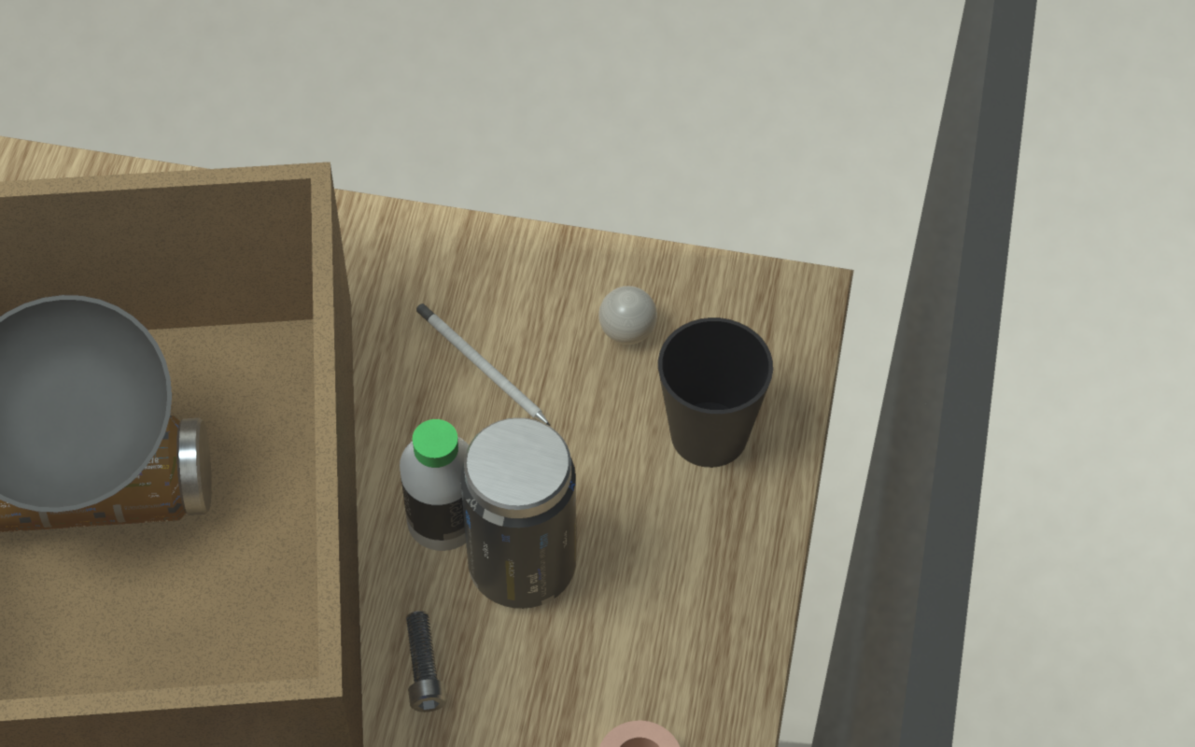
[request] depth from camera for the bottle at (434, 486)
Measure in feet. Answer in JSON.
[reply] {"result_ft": 5.0}
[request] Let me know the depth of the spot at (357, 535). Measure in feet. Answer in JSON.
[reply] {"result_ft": 5.2}
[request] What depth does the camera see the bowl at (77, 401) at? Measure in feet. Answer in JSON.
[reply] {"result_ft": 5.0}
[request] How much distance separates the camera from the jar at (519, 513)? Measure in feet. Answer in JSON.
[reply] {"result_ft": 4.7}
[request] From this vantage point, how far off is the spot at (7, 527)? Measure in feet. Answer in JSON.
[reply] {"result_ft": 5.1}
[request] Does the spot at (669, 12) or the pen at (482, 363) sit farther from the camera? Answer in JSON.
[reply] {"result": "spot at (669, 12)"}
